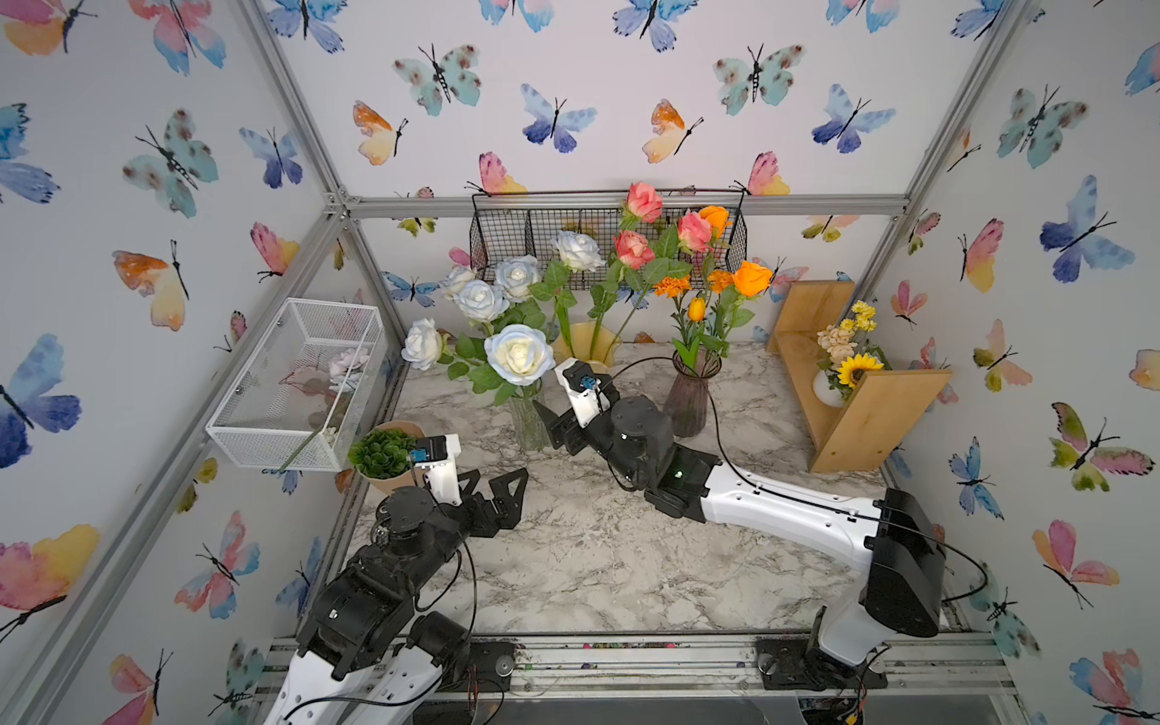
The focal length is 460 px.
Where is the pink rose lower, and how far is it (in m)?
(694, 229), 0.781 m
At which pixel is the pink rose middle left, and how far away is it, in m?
(634, 249), 0.816 m
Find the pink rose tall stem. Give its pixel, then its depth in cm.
(644, 200), 81.0 cm
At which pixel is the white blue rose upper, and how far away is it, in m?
(424, 347), 0.718 m
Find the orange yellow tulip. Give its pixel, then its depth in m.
(698, 309), 0.861 m
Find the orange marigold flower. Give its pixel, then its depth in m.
(671, 287), 0.848 m
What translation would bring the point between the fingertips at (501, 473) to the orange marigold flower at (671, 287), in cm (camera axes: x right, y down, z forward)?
28.1, -31.3, 17.0
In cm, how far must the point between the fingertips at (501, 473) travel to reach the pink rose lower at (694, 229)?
51.5
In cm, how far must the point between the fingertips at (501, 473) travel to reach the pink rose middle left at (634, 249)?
45.1
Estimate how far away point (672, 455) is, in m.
0.595
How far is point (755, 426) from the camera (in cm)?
107.0
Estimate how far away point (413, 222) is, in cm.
101.1
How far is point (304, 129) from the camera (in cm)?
82.5
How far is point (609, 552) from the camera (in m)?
0.882
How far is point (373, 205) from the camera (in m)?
0.942
